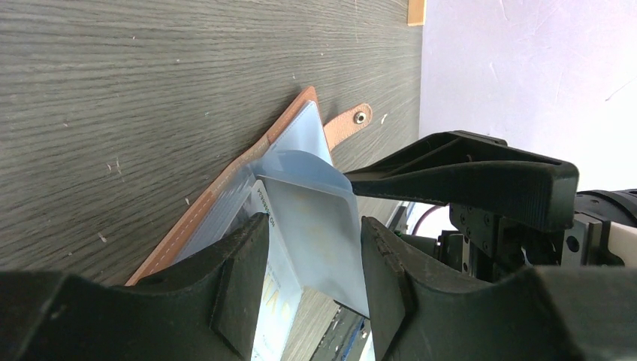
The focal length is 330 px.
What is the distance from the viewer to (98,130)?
9.7 cm

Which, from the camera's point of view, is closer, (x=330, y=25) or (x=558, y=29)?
(x=330, y=25)

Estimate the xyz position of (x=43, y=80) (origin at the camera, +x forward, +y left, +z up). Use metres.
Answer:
(0.083, 0.071, 0.027)

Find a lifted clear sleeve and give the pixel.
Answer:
(315, 203)

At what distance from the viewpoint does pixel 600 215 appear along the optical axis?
0.139m

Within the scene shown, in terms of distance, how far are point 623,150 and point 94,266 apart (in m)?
0.756

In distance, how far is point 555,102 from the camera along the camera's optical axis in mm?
573

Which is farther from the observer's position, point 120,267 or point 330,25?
point 330,25

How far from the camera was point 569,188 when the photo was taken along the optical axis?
106 mm

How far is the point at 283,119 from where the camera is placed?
178 mm

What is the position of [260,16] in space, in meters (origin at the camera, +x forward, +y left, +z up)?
(0.163, 0.029, 0.084)

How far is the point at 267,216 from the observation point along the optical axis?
0.154 m

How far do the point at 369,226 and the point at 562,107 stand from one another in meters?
0.628

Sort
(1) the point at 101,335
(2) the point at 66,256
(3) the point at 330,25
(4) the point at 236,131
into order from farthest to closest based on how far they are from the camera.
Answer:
1. (3) the point at 330,25
2. (4) the point at 236,131
3. (2) the point at 66,256
4. (1) the point at 101,335

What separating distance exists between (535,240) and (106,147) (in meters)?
0.181

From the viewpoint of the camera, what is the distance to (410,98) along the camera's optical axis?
0.550 metres

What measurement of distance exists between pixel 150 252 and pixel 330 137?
156 millimetres

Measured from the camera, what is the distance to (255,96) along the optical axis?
0.538ft
